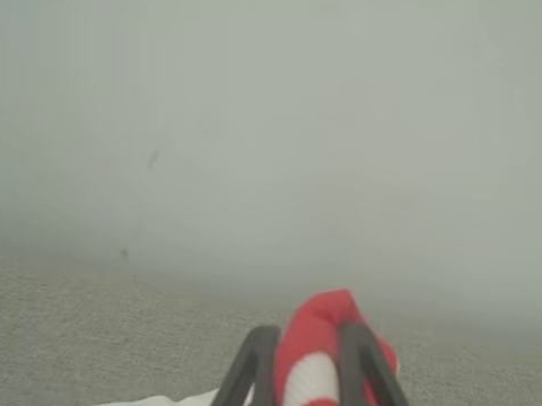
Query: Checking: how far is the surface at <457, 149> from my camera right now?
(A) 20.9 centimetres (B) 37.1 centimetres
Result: B
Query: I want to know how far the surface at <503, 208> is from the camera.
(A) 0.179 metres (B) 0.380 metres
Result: B
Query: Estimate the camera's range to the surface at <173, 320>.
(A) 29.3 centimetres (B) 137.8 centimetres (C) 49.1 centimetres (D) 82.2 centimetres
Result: A
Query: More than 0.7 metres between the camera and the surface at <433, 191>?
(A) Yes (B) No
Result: B
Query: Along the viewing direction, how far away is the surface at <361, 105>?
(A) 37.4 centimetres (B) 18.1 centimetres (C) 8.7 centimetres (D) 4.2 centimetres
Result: A
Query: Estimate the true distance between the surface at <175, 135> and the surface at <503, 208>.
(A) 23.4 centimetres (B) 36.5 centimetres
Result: A
